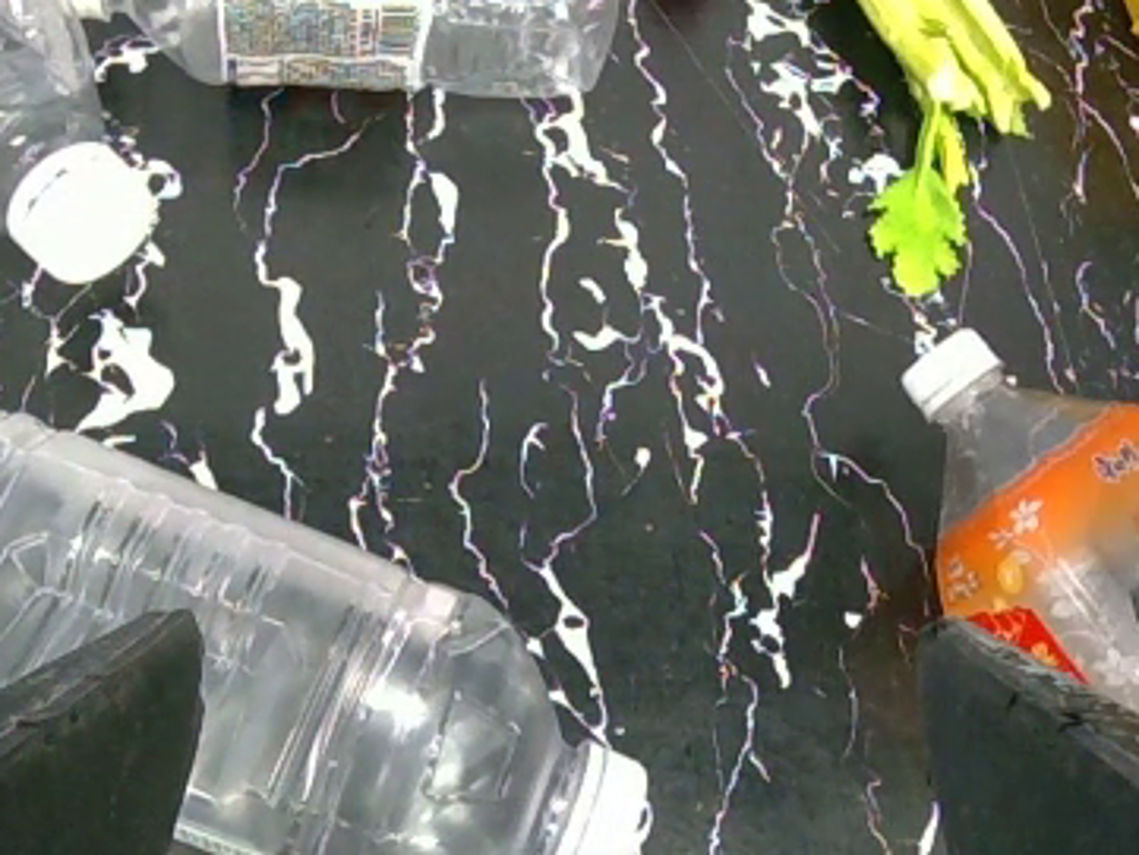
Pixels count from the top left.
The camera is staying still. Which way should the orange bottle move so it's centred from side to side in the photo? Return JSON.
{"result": "left"}
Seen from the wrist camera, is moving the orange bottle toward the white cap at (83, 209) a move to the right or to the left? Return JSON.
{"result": "left"}
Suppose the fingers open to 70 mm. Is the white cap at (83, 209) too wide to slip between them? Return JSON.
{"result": false}
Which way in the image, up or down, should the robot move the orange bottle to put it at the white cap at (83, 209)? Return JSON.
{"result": "up"}
